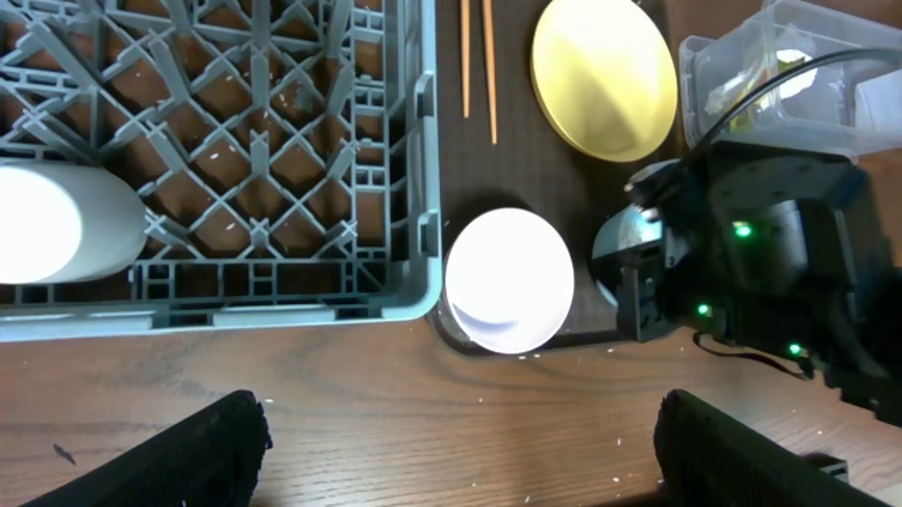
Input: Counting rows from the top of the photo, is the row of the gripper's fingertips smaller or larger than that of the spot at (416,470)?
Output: Smaller.
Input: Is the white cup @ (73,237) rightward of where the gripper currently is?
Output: Nope.
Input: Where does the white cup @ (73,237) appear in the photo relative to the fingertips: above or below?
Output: Above.
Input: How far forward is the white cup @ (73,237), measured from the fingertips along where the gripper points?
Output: 13.6 centimetres.
